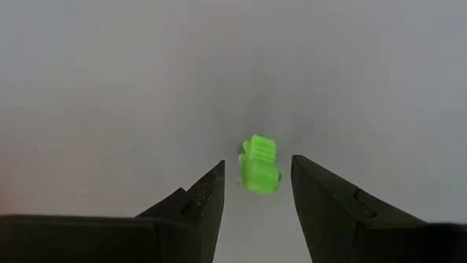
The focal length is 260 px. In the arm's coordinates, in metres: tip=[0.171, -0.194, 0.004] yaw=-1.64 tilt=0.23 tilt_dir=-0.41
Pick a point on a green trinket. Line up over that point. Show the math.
Green trinket: pixel (259, 164)
Where the gripper would land: (252, 168)
Offset right in the picture ~ 0.004 m
Offset up in the picture ~ 0.001 m
Picture right, in the arm's axes = (cos(yaw), sin(yaw)) = (cos(-1.64), sin(-1.64)) = (-0.069, -0.998)
Picture up, in the arm's axes = (-sin(yaw), cos(yaw)) = (0.998, -0.069)
Move = offset right * picture right + offset up * picture up = 0.004 * (-0.069, -0.998) + 0.001 * (0.998, -0.069) = (0.001, -0.004) m
Goal = tip + move = (0.171, -0.194) + (0.001, -0.004) = (0.172, -0.198) m
Length of the move = sqrt(0.001**2 + (-0.004)**2) = 0.004 m
Lined up before the move (within 0.02 m)? 0.004 < 0.02, so yes
